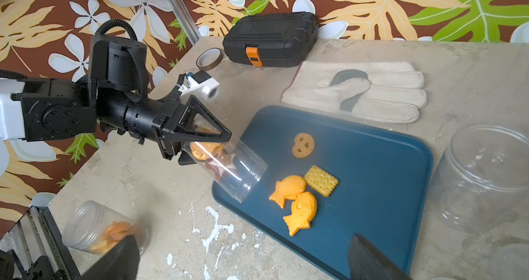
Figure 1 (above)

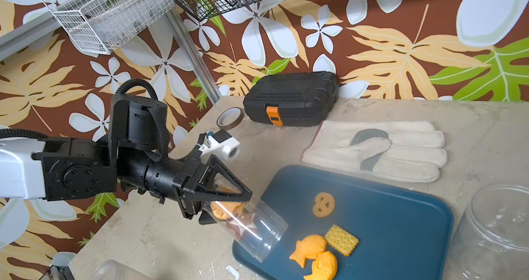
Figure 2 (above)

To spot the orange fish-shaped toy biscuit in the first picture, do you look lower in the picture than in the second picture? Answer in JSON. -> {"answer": "no"}
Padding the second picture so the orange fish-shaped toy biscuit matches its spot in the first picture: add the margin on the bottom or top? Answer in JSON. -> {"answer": "bottom"}
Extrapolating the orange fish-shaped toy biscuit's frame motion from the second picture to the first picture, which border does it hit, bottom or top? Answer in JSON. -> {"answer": "top"}
